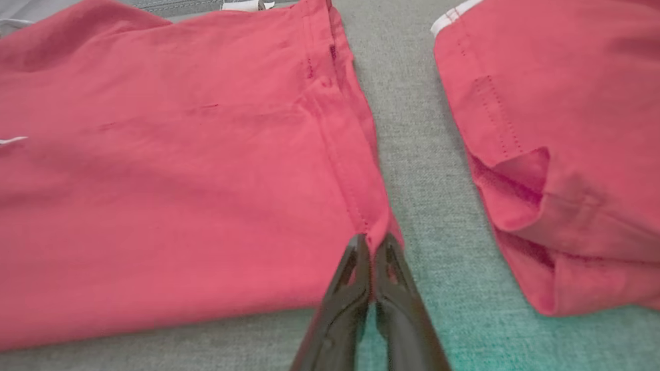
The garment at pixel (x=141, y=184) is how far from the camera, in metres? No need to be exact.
0.14 m.
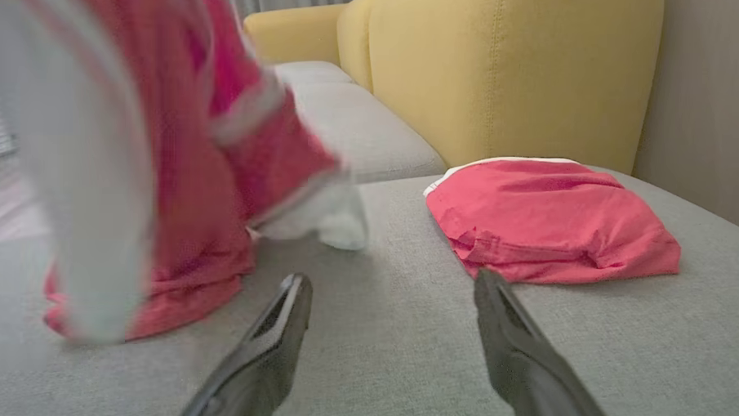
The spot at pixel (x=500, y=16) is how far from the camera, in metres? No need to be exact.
0.59 m.
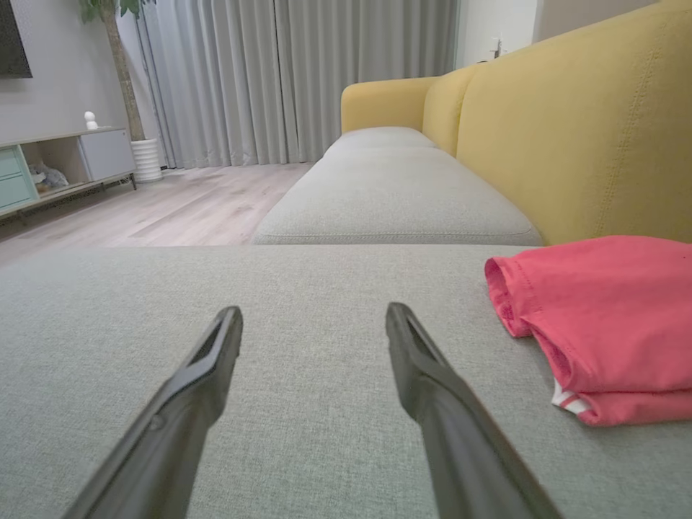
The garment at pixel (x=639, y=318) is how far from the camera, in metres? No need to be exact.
0.25 m.
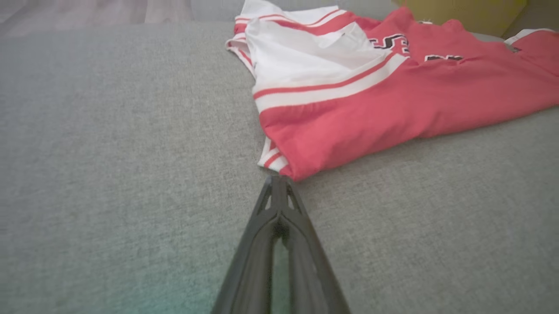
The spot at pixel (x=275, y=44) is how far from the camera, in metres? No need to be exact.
0.18 m.
